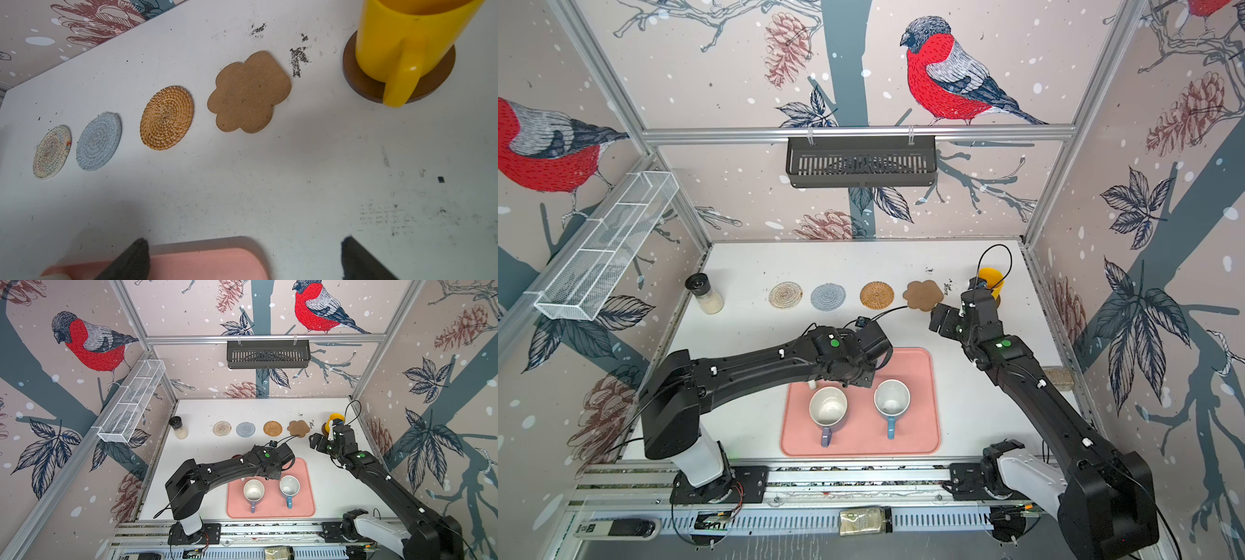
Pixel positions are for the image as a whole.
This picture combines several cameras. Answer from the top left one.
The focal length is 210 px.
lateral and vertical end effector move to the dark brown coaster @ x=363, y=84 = right: 13.8 centimetres, up: 2.3 centimetres
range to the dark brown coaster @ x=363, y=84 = 24.4 centimetres
